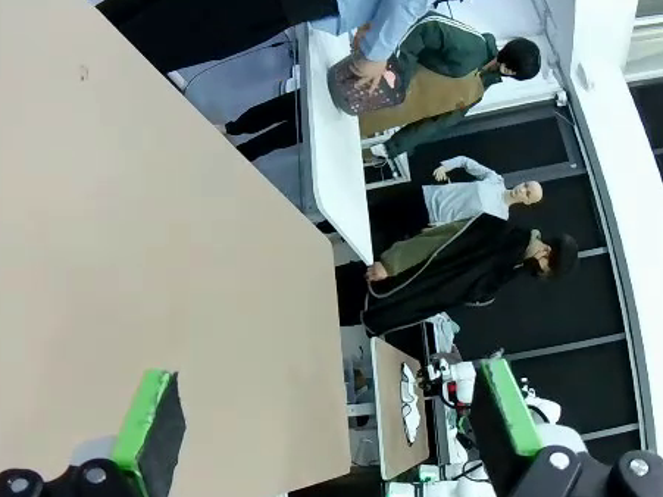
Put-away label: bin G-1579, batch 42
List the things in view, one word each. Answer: tables, people, basket, mannequin, gripper, cloth
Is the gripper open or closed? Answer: The gripper is open.
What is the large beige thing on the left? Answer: a table top
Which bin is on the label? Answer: G-1579
So how far away from us is the spot at (604, 41) in this picture? In metres, please. Answer: around 4.36 m
